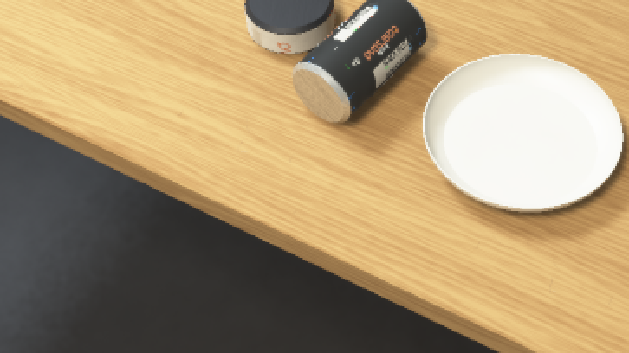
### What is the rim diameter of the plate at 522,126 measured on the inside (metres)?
around 0.170 m

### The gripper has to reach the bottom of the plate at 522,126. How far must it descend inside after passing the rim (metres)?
around 0.020 m

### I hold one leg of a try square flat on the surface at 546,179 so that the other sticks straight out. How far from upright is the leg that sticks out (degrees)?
around 0°

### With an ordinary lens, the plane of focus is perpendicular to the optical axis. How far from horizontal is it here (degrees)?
around 37°

